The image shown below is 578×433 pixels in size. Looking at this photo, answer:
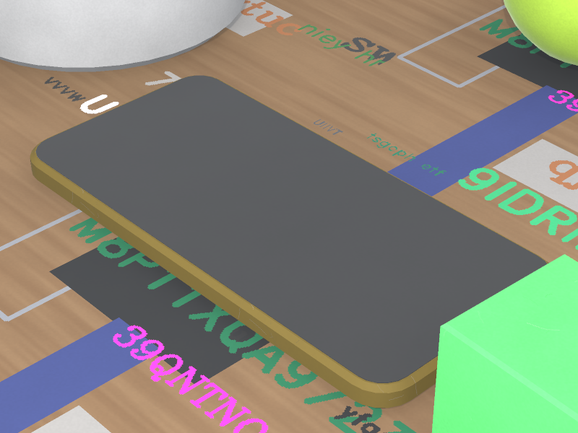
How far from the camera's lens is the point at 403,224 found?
1.319 feet

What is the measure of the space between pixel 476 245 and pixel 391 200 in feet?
0.104

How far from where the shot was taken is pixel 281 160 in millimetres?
429

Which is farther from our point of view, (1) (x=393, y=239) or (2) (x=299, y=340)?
(1) (x=393, y=239)

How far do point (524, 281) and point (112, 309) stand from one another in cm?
11.9

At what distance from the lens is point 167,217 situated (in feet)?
1.328

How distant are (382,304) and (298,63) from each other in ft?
0.485

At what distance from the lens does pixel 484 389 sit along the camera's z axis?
0.310m

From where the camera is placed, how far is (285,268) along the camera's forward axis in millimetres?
385

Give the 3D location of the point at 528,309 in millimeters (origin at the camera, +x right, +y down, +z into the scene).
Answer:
(54, 21, 317)

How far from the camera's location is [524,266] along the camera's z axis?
1.265 feet

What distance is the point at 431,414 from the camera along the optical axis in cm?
35.0

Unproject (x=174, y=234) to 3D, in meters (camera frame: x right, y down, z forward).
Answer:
(-0.033, 0.005, 0.398)

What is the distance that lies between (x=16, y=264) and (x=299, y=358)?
0.302 feet

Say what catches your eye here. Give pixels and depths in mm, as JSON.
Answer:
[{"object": "phone", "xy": [285, 232], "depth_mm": 399}]

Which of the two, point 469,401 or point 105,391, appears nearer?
point 469,401

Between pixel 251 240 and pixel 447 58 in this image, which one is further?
pixel 447 58

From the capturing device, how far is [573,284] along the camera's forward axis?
32.5cm
